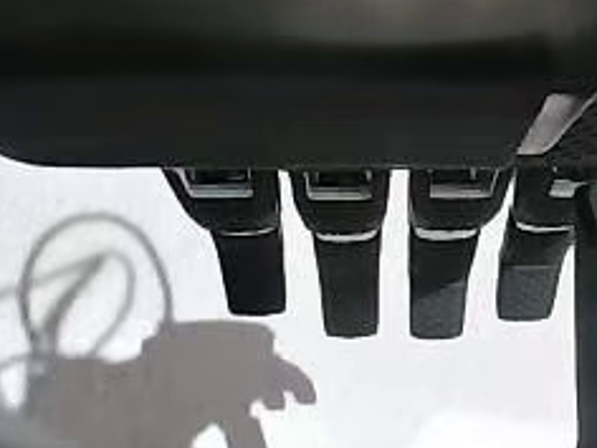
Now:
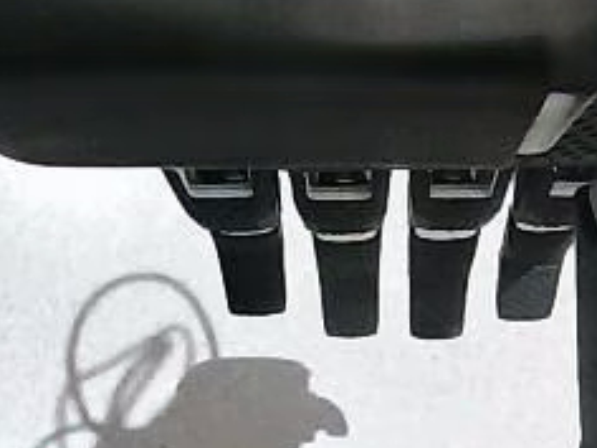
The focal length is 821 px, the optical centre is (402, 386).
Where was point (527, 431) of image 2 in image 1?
[478, 351]
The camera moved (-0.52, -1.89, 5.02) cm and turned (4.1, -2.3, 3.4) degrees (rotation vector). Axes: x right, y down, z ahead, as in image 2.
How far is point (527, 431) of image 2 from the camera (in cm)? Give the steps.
Match in image 1: (478, 351)
Lens distortion: small
Corrected for the turn = (478, 351) rotated by (-4.1, 2.3, -3.4) degrees = (511, 404)
Shift in y = 404 − 431 = -27 px
Pixels from centre = 404 − 386 = 18 px
Depth = (focal length × move down − pixels from centre × move ahead) / shift = (821 × (-1.89) − 18 × 5.02) / (-27) = (-1551.69 − 90.36) / (-27) = -1642.05 / (-27) = 60.8 cm
